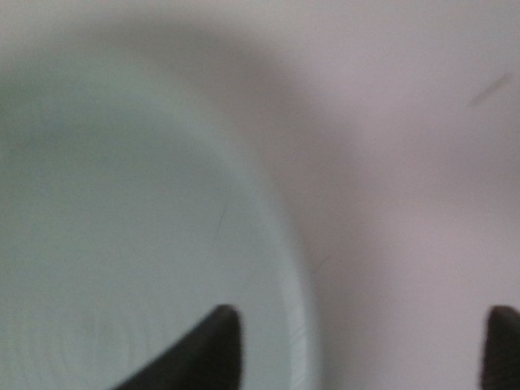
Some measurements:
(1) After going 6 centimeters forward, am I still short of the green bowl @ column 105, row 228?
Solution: Yes
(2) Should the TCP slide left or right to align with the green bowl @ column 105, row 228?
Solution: left
